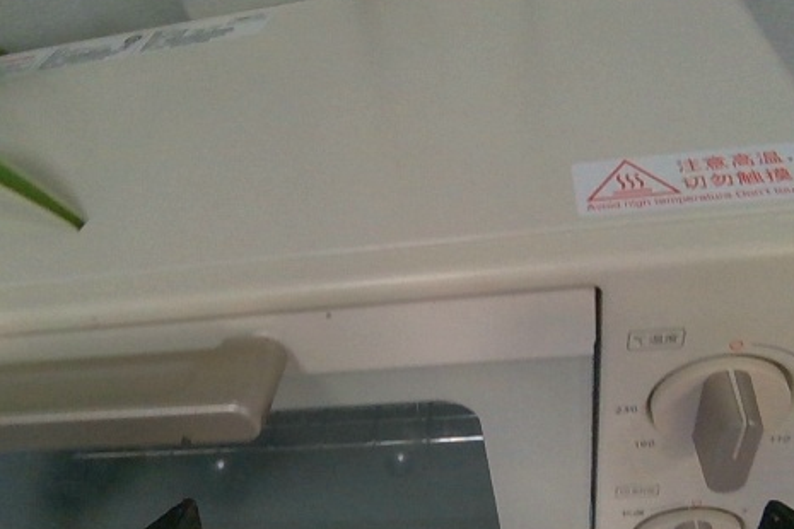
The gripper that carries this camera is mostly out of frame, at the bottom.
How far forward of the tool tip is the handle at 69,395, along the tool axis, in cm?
~6.6 centimetres
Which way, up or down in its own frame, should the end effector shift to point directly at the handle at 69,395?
Down
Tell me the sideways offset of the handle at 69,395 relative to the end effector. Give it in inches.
Left: 3.7 inches
